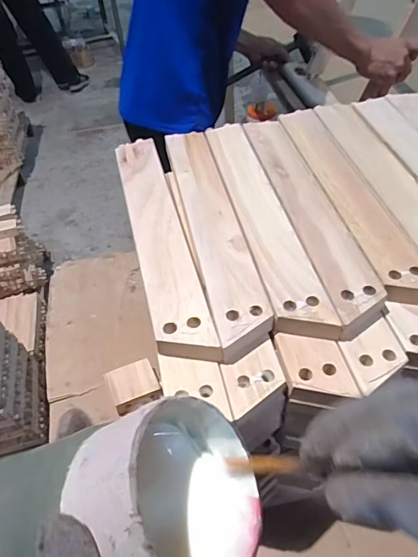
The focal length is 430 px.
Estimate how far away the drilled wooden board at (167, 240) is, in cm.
39.2
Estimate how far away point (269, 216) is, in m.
0.398
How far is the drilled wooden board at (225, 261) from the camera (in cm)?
40.4
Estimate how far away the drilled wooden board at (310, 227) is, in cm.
41.3
